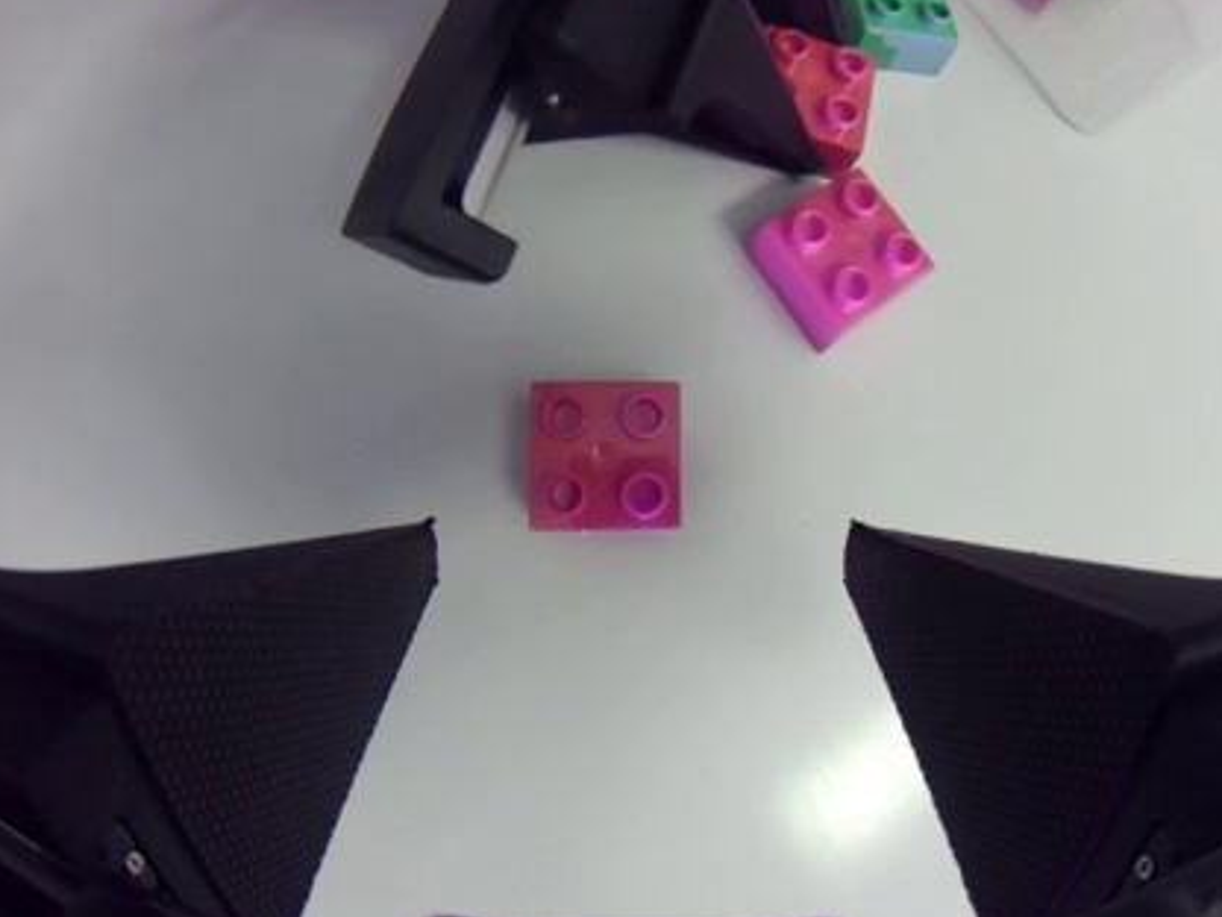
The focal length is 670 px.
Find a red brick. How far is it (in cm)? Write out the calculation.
Location: (606, 451)
Opposite edges: (527, 455), (680, 455)
Size in pixels = 680 - 527 = 153 px
True size ≈ 3.2 cm
Depth = focal length × true size / size in pixels = 670 × 3.2 / 153 = 14.0 cm
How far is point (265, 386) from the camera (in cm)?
15.6
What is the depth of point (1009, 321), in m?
0.17
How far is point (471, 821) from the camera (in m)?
0.14
